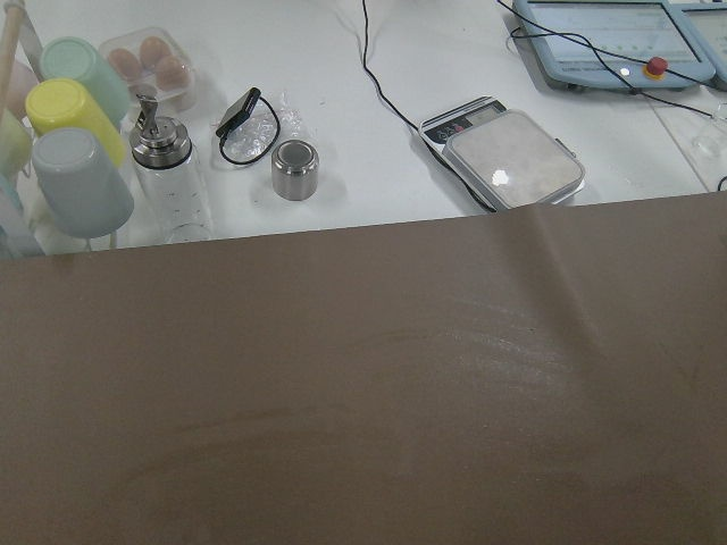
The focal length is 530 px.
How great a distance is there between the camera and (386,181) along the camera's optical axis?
0.695 metres

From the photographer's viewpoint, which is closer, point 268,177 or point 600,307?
point 600,307

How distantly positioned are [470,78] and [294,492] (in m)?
0.677

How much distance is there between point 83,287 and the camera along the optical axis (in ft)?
1.488

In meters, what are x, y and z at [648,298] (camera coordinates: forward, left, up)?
(0.518, -0.279, -0.022)

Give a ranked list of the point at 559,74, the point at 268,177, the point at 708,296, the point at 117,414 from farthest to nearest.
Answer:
the point at 559,74 → the point at 268,177 → the point at 708,296 → the point at 117,414

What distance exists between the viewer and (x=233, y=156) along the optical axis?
26.77 inches

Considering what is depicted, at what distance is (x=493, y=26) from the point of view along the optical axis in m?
0.908

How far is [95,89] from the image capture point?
1.731 feet

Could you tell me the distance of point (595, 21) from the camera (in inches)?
35.19

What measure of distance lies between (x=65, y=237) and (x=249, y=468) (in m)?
0.326

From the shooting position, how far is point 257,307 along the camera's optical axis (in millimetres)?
464

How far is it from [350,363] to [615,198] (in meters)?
0.489

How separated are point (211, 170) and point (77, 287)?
0.265m

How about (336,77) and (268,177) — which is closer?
(268,177)

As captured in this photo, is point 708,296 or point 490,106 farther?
point 490,106

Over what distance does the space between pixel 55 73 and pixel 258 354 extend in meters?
0.343

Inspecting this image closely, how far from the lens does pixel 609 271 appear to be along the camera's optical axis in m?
0.529

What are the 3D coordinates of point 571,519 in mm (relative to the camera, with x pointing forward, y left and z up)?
(403, -159, -187)

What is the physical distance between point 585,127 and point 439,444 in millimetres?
587

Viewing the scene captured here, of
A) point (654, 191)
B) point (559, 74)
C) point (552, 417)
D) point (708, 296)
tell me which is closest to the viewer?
point (552, 417)

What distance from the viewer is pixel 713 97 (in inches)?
34.35

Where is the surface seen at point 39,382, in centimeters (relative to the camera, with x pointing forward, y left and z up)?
(40.9, 25.2, -8.3)
